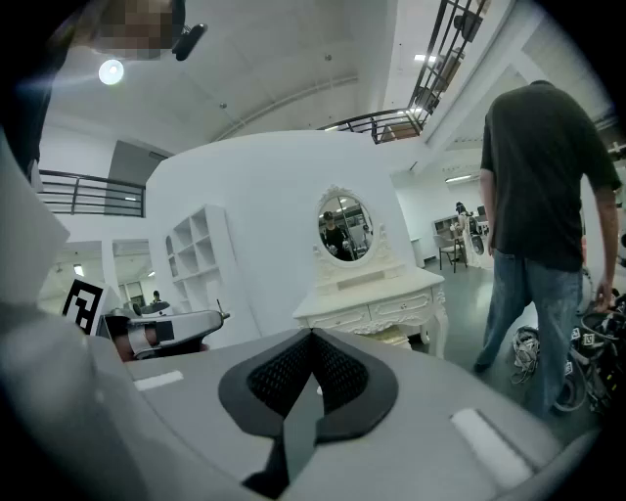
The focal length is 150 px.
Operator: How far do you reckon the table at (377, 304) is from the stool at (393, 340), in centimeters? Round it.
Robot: 32
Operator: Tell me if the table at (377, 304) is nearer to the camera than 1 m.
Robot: yes
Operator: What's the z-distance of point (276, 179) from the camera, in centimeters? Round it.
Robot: 128
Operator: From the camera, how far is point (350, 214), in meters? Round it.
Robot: 1.22
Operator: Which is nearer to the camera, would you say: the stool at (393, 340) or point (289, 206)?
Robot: stool at (393, 340)
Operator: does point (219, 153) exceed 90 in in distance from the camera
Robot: no
